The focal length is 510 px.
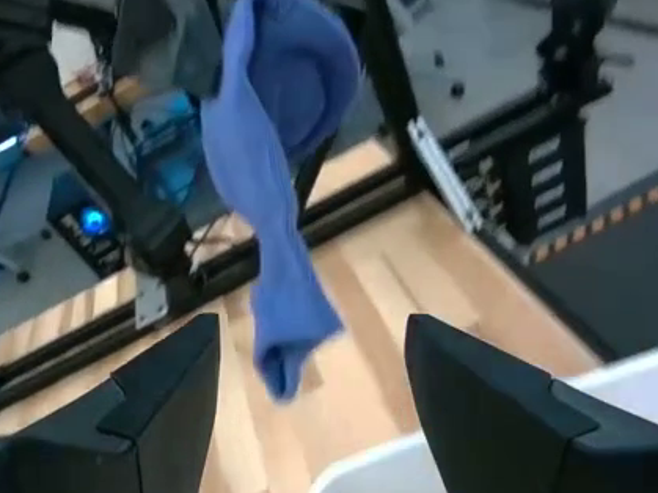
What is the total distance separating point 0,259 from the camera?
2805 mm

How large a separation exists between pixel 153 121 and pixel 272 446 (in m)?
2.739

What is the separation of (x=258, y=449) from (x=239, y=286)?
25.0cm

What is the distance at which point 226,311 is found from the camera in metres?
0.678

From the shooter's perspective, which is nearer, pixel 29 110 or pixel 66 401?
pixel 29 110

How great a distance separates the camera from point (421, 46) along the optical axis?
294.9 cm

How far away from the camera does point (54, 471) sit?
3.7cm

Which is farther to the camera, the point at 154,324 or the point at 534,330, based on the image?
the point at 154,324

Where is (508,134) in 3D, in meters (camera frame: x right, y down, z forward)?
(0.236, -0.150, 0.709)

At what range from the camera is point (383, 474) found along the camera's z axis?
0.205m

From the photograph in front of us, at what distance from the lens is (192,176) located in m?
2.438

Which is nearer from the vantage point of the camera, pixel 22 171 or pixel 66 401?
pixel 66 401

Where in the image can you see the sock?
[274,167]

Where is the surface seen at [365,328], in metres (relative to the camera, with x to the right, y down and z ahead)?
(0.039, 0.093, 0.582)

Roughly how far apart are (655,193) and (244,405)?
1.545 metres

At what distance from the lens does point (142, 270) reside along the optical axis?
2.139 ft

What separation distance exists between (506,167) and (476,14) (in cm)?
262.0

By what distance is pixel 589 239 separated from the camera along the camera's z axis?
62.63 inches
